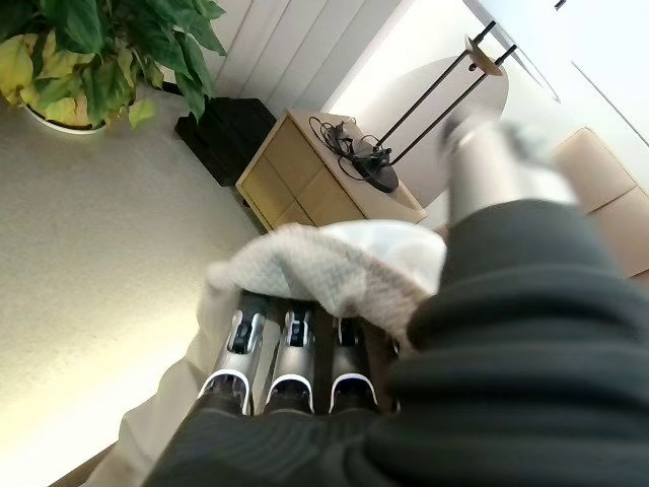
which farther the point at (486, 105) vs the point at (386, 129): The point at (386, 129)
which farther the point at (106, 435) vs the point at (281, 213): The point at (281, 213)
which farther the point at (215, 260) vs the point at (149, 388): The point at (215, 260)
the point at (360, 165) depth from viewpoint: 33.5 inches
